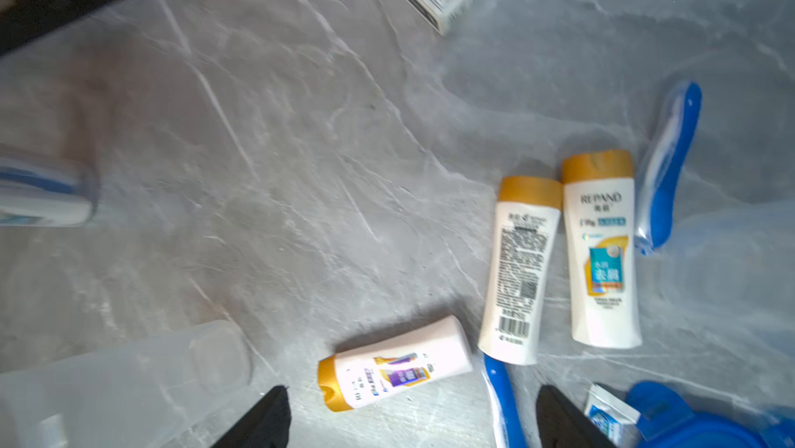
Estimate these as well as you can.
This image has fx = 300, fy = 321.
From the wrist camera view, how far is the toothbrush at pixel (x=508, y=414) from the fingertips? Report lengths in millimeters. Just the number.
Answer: 151
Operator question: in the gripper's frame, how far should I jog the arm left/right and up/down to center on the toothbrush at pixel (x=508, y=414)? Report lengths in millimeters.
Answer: 67 to the right, 114 down
